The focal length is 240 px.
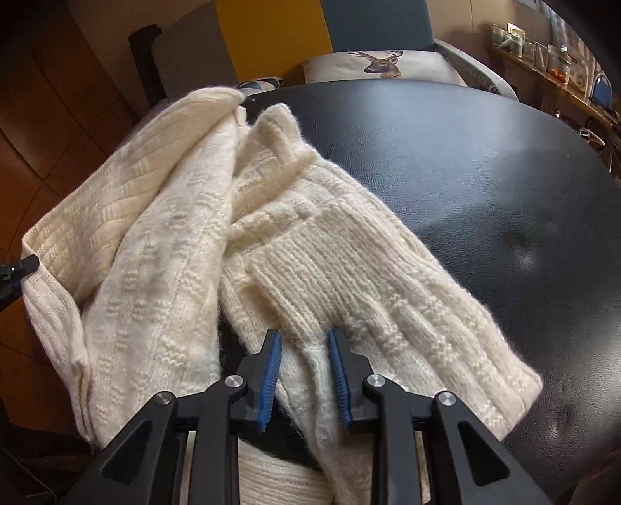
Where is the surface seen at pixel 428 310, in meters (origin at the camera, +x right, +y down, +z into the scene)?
(0.065, 0.022, 0.113)

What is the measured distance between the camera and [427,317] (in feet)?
0.37

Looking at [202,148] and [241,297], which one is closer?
[241,297]

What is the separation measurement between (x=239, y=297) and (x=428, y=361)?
0.11 m

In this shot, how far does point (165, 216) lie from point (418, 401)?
0.593 ft

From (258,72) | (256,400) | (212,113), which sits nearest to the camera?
(256,400)

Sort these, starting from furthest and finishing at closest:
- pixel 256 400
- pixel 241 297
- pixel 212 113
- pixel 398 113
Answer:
1. pixel 398 113
2. pixel 212 113
3. pixel 241 297
4. pixel 256 400

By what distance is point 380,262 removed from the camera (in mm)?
127

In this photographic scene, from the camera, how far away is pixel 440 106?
0.23m

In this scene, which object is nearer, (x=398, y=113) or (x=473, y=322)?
(x=473, y=322)

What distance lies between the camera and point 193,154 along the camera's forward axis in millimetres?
174

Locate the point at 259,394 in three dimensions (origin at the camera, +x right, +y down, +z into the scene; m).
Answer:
(-0.017, 0.045, 0.077)

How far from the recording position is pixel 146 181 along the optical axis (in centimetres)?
17.1

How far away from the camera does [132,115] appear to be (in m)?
0.99

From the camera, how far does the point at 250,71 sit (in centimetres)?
64.6

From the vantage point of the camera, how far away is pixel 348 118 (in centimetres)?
24.6

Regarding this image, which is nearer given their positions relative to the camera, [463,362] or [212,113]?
[463,362]

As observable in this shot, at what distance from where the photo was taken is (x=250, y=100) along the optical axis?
1.135 feet

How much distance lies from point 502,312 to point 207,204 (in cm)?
21.2

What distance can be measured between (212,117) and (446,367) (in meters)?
0.26

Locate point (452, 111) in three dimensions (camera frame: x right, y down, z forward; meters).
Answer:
(0.197, -0.213, 0.220)

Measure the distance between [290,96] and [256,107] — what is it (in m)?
0.06

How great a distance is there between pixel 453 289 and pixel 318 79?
2.270 feet
